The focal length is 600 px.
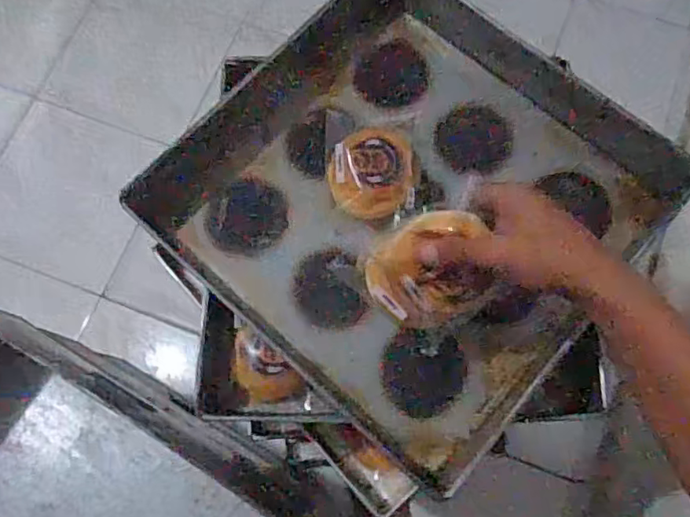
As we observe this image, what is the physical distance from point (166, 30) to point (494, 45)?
3.845 ft

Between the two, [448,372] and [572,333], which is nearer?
[572,333]

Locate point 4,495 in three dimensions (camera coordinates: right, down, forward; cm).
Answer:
(-46.3, 32.2, 80.8)

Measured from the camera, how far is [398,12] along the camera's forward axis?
695 mm

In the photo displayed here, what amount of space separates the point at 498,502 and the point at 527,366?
0.410 feet

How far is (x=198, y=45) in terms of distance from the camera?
1.634 m

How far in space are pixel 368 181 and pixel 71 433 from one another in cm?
56.4

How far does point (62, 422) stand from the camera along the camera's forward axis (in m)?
0.839

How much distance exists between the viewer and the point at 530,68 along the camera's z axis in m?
0.673

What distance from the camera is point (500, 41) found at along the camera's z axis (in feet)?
2.241

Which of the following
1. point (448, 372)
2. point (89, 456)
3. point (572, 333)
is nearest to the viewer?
point (572, 333)

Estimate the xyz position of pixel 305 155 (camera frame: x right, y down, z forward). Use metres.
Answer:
(-0.043, -0.113, 0.651)

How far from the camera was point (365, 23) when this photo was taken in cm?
69.6

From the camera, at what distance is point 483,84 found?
2.287 ft

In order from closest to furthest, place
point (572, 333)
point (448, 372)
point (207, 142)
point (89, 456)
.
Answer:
1. point (572, 333)
2. point (448, 372)
3. point (207, 142)
4. point (89, 456)

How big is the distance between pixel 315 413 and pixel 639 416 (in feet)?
1.043

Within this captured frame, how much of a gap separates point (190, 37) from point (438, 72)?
1127 millimetres

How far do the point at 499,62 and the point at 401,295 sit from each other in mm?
302

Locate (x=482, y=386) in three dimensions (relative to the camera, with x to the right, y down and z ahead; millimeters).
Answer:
(129, 121, 561)

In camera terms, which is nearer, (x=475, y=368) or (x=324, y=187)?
(x=475, y=368)

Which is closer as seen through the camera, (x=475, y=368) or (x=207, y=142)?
(x=475, y=368)

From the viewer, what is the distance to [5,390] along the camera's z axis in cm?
84.0

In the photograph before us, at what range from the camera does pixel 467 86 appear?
0.702m
